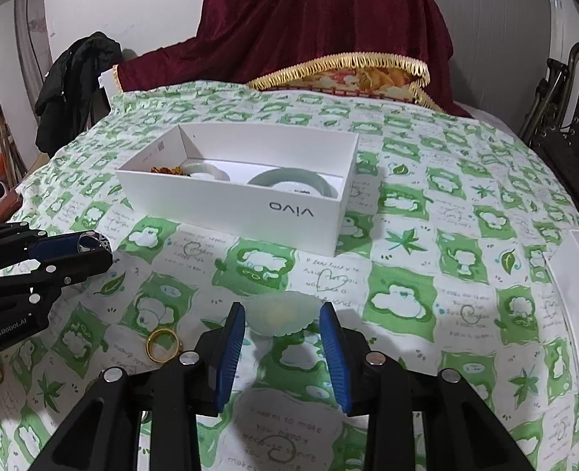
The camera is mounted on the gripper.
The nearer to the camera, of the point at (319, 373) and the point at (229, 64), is the point at (319, 373).
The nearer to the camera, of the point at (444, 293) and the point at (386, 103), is the point at (444, 293).
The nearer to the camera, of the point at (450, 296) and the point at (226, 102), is the point at (450, 296).
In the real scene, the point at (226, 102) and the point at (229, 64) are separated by 90 mm, point to point.
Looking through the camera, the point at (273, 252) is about 165 mm away.
